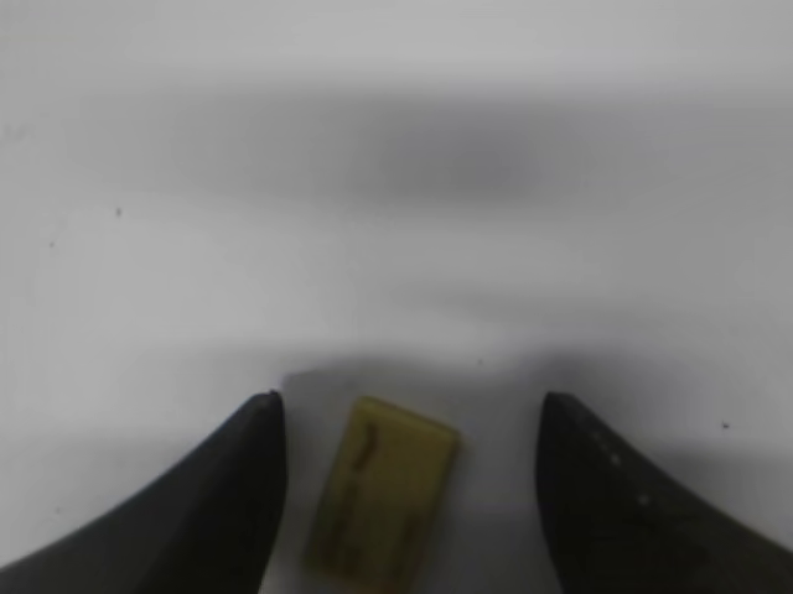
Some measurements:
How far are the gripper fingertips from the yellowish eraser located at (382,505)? 1.4 centimeters
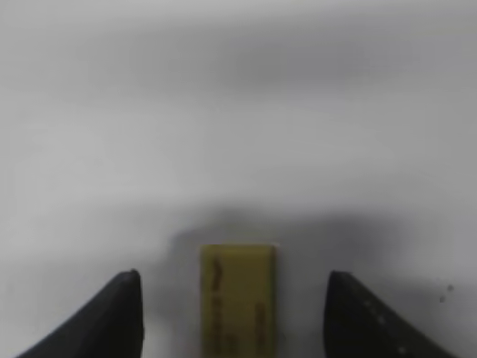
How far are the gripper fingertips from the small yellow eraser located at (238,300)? 1.0 centimeters
